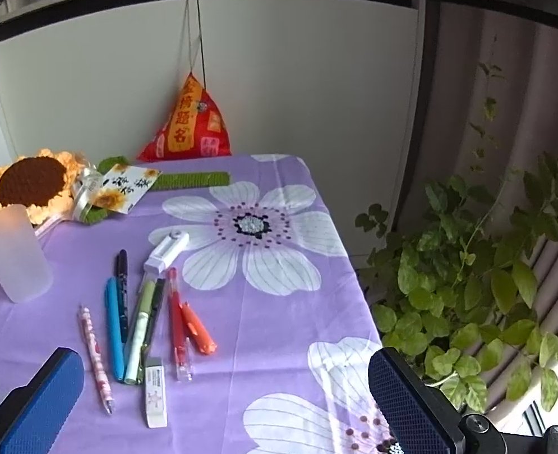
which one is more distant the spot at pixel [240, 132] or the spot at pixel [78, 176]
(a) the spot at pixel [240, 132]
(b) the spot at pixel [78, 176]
(a) the spot at pixel [240, 132]
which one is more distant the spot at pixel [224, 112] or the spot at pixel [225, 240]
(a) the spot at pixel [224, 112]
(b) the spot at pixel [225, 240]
(a) the spot at pixel [224, 112]
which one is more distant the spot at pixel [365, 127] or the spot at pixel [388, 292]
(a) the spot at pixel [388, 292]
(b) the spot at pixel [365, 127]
(b) the spot at pixel [365, 127]
